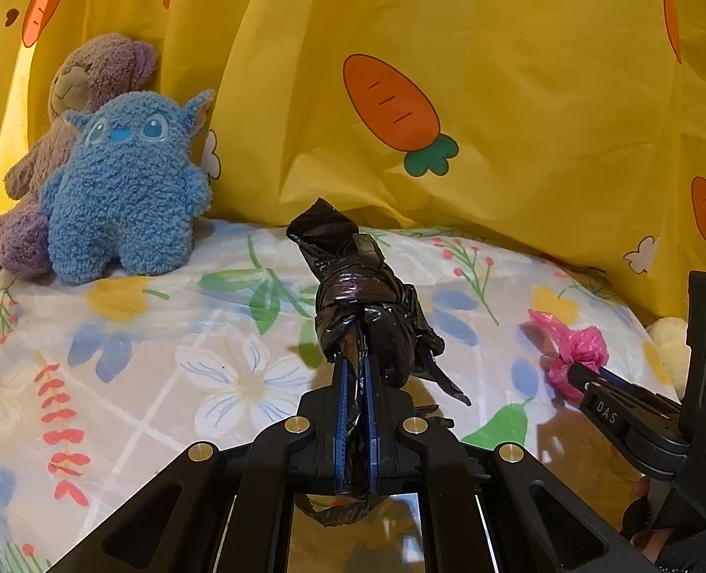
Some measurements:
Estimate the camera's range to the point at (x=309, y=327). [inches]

9.5 inches.

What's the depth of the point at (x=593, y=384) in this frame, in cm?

It's 14.4 centimetres away.

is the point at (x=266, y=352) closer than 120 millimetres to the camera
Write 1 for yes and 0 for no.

0

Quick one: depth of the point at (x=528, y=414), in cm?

Looks like 19.6 centimetres.

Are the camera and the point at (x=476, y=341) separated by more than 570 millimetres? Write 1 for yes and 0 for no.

0

